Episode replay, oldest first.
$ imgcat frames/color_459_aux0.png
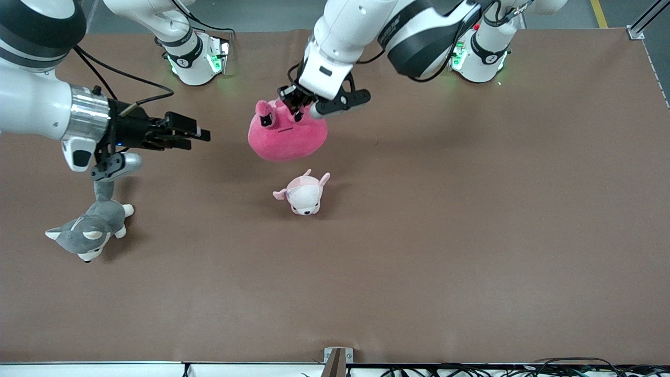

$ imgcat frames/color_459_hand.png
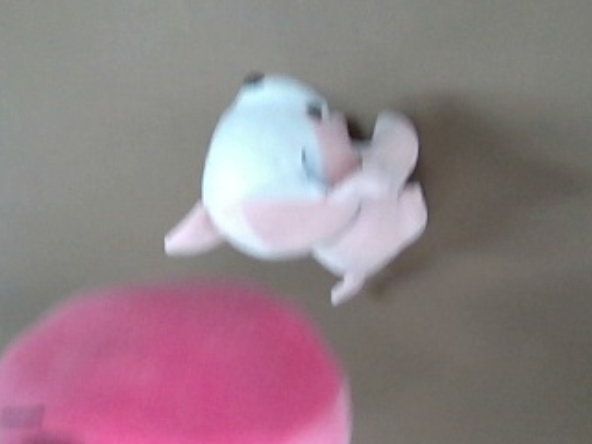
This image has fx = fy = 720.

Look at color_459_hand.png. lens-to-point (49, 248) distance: 82 cm
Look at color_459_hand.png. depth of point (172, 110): 67 cm
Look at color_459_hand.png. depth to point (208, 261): 69 cm
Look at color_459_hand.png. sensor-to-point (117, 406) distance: 31 cm
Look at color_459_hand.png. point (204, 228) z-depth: 49 cm
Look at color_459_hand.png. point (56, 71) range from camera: 75 cm
